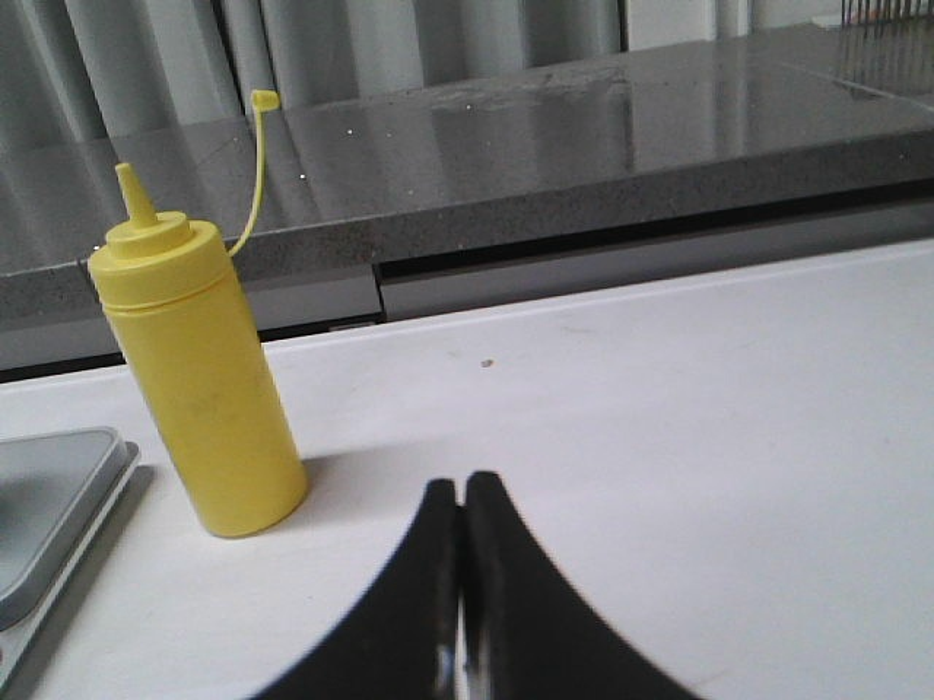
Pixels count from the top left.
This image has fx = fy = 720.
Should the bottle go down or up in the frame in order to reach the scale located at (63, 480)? down
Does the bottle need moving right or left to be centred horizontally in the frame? right
